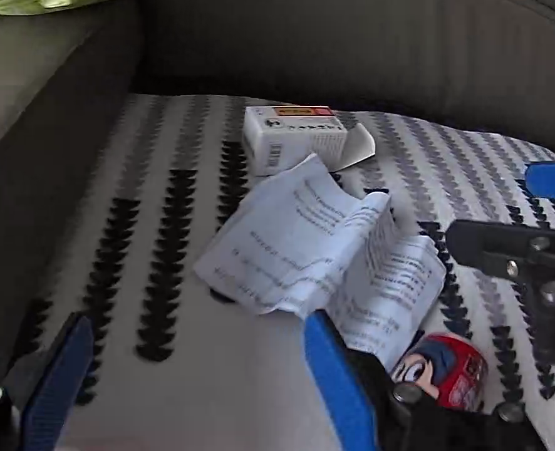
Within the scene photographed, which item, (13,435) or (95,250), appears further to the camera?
(95,250)

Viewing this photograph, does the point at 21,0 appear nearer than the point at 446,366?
No

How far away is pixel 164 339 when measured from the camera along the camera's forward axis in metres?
0.246

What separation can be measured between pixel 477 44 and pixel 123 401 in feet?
2.047

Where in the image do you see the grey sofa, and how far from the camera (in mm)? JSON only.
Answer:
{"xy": [321, 3], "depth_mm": 439}

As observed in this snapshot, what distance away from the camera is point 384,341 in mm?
271

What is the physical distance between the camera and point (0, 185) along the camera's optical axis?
0.604ft

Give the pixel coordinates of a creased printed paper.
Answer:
[321,247]

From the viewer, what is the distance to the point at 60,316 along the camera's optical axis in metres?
0.240

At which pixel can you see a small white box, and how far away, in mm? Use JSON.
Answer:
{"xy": [292, 134], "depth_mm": 350}

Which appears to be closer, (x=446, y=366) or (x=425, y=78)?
(x=446, y=366)

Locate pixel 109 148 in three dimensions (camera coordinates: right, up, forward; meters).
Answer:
(-0.174, 0.081, 0.369)

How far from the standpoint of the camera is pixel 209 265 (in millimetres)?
291

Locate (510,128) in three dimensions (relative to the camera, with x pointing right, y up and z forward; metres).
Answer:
(0.436, 0.169, 0.596)

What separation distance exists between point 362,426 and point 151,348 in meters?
0.200

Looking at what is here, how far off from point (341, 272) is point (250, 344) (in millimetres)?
82

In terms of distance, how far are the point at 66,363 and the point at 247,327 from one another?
18.6 cm

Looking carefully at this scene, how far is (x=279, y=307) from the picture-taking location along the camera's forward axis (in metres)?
0.257

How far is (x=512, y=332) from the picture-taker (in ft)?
0.950

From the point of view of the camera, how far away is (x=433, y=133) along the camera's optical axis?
19.08 inches
